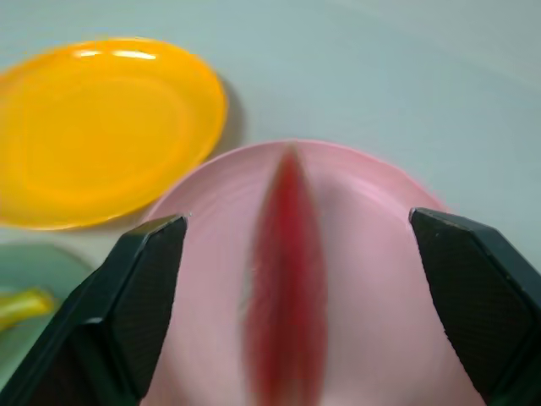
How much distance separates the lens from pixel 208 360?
0.564ft

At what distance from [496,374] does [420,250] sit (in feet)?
0.125

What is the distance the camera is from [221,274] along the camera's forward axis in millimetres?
196

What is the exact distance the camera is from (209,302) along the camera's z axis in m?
0.187

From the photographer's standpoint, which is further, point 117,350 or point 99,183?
point 99,183

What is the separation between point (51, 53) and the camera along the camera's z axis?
0.307 meters

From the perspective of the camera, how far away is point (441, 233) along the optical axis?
8.5cm

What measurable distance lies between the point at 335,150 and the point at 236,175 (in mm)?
72

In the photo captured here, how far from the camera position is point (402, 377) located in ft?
0.554

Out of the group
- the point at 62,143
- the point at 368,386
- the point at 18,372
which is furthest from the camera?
the point at 62,143

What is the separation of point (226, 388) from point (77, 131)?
0.744 feet

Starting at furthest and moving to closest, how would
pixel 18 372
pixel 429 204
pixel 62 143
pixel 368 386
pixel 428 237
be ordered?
pixel 62 143 → pixel 429 204 → pixel 368 386 → pixel 428 237 → pixel 18 372

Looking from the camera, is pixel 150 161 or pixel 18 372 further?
pixel 150 161

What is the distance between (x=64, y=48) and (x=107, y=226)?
20.3 centimetres

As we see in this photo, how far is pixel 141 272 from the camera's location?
6.8cm

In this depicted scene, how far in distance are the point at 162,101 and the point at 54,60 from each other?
11.9cm

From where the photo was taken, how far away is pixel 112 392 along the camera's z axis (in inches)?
2.43

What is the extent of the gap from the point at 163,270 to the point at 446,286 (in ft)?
0.230

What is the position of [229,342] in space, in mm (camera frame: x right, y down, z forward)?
(-19, 75, 177)

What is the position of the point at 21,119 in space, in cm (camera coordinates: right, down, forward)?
(-20.3, -6.9, 27.4)

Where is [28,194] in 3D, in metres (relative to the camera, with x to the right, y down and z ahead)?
(-0.167, -0.006, 0.231)

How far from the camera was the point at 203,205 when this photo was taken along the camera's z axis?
217 millimetres
